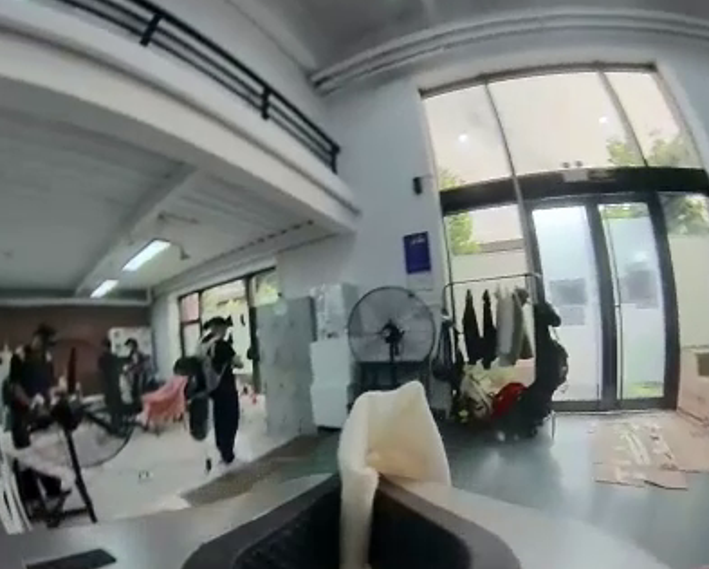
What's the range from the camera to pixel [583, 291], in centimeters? 245.9 centimeters
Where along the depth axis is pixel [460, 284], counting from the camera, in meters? 2.907 meters
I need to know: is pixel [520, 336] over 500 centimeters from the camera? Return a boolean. false
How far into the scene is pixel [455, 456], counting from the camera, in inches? 70.5 inches
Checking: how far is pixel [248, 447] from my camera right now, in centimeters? 270.0 centimeters
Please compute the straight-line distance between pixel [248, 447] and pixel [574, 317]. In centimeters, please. 399.8 centimeters
